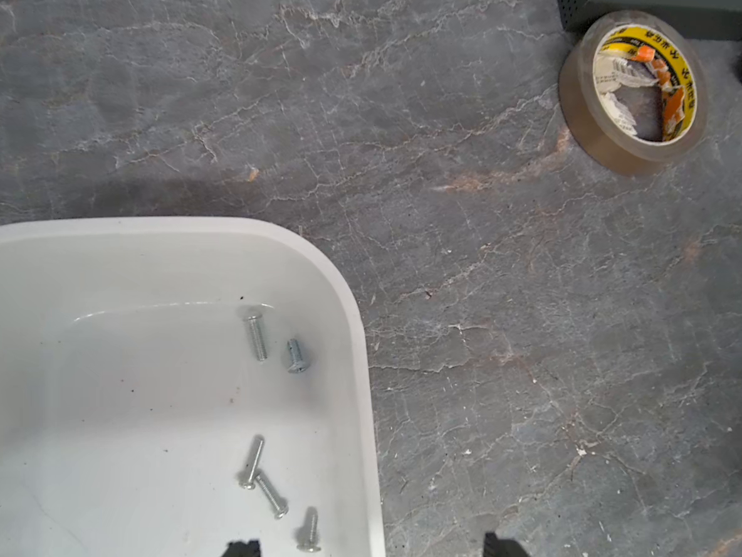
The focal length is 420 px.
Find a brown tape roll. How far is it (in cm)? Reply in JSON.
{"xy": [630, 34], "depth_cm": 28.0}
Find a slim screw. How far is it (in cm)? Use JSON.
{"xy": [254, 317], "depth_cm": 21.6}
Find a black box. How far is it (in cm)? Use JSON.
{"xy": [713, 0], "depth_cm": 28.7}
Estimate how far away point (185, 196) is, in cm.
22.3
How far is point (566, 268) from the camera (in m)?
0.262
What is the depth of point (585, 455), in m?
0.246
